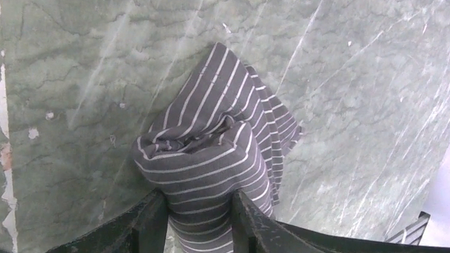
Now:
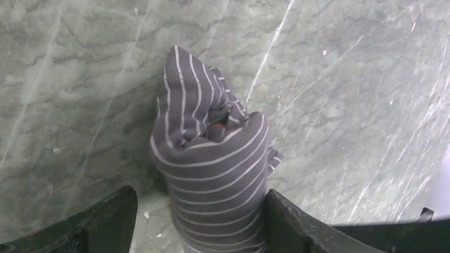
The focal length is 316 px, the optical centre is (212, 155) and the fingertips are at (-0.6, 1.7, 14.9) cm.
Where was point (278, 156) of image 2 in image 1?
[305, 136]
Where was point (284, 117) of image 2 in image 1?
[311, 101]
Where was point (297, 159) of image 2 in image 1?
[319, 143]
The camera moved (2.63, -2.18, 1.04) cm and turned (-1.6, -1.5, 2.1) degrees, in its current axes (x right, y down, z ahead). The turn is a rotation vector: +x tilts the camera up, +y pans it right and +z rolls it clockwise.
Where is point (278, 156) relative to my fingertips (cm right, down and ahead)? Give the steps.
Match in image 1: (305, 136)
Lens distortion: small
Without the rotation = (305, 136) rotated by (1.6, 1.5, -2.1) degrees = (313, 123)
Parallax in x = 313 - 278 = 35 px
Pixels from centre = 313 - 212 = 101 px
Depth = (focal length * move right - pixels from centre * move ahead) / parallax = (316 * 2.63 - 101 * 1.04) / 35 = (831.08 - 105.04) / 35 = 726.04 / 35 = 20.7 cm
Right of the camera = (x - centre x) * depth / focal length = (278 - 212) * 20.7 / 316 = 4.3 cm
Down from the camera = (y - centre y) * depth / focal length = (156 - 155) * 20.7 / 316 = 0.1 cm
From the fingertips = (right, down, depth) - fingertips = (4.3, 0.1, 20.7) - (-0.6, 1.7, 14.9) = (4.9, -1.6, 5.8) cm
Between the fingers? no
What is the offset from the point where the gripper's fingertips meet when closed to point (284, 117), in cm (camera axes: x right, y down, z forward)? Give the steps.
Match in image 1: (311, 101)
Lens distortion: small
Without the rotation = (311, 101) rotated by (1.6, 1.5, -2.1) degrees = (318, 88)
Parallax in x = 318 - 284 = 34 px
Pixels from centre = 318 - 212 = 106 px
Depth = (focal length * move right - pixels from centre * move ahead) / parallax = (316 * 2.63 - 106 * 1.04) / 34 = (831.08 - 110.24) / 34 = 720.84 / 34 = 21.2 cm
Right of the camera = (x - centre x) * depth / focal length = (284 - 212) * 21.2 / 316 = 4.8 cm
Down from the camera = (y - centre y) * depth / focal length = (117 - 155) * 21.2 / 316 = -2.5 cm
From the fingertips = (right, down, depth) - fingertips = (4.8, -2.5, 21.2) - (-0.6, 1.7, 14.9) = (5.4, -4.2, 6.3) cm
Between the fingers? no
